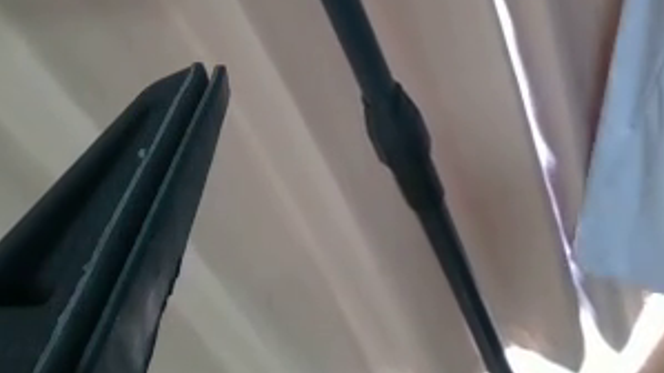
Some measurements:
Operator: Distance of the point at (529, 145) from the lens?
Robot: 78.2 cm
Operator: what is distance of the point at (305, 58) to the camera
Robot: 66.8 cm
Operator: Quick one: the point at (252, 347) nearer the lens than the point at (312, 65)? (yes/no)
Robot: no
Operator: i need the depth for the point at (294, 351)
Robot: 102.0 cm
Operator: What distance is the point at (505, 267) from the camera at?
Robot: 96.6 cm
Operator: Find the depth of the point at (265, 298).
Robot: 92.6 cm
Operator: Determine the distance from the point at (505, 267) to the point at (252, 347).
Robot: 34.9 cm
